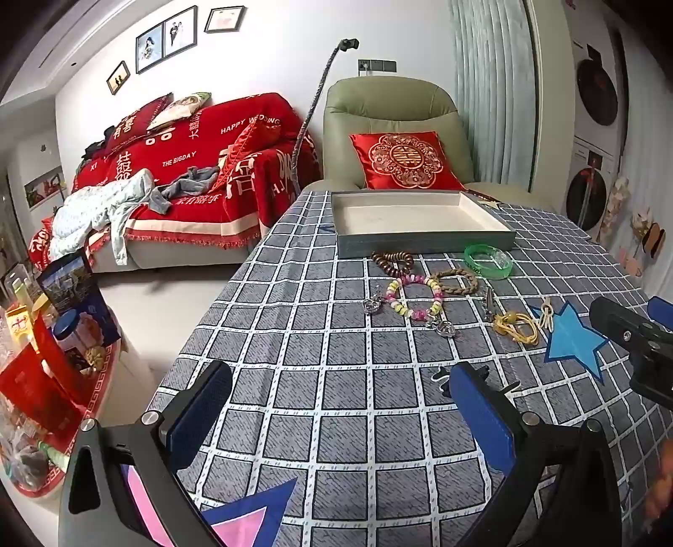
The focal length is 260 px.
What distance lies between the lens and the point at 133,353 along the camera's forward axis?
59.7cm

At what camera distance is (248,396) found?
0.19 m

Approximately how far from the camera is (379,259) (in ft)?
1.05

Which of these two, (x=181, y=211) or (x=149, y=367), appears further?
(x=181, y=211)

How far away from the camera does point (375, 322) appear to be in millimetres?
253

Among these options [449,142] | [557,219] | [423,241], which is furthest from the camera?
[449,142]

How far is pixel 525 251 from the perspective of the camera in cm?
35.9

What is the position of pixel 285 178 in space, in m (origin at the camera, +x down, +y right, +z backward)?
(-0.498, -0.246, -1.091)

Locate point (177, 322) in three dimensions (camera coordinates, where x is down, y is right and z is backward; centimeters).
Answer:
(16.6, -78.0, -107.2)

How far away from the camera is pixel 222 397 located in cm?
9.3

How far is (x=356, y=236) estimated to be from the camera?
1.098ft

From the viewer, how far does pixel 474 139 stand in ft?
3.94

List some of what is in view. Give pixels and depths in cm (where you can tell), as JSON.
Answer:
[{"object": "shallow grey tray", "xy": [424, 245], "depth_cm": 34.7}, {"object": "dark bead bracelet", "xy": [391, 261]}, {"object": "brown twisted bracelet", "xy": [457, 282]}, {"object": "green bangle", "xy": [488, 261]}, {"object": "green armchair", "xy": [396, 126], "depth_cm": 108.4}, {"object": "red-covered sofa", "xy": [184, 147], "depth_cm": 133.7}]

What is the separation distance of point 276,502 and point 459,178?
138.1cm

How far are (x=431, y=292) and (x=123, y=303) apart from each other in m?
1.70

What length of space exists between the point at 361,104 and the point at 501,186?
0.78 meters

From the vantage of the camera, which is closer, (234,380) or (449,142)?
(234,380)

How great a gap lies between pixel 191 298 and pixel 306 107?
1404 mm
